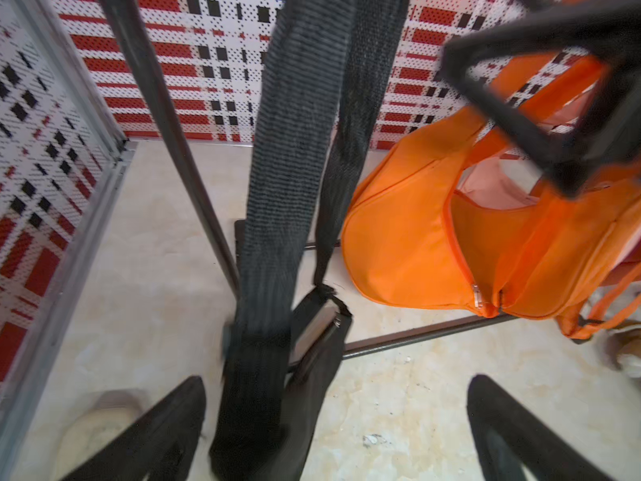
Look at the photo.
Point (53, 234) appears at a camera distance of 0.48 metres.
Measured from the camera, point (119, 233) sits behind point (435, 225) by 0.15 metres.
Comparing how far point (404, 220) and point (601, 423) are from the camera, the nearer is point (404, 220).
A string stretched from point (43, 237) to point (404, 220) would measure 0.57 metres.
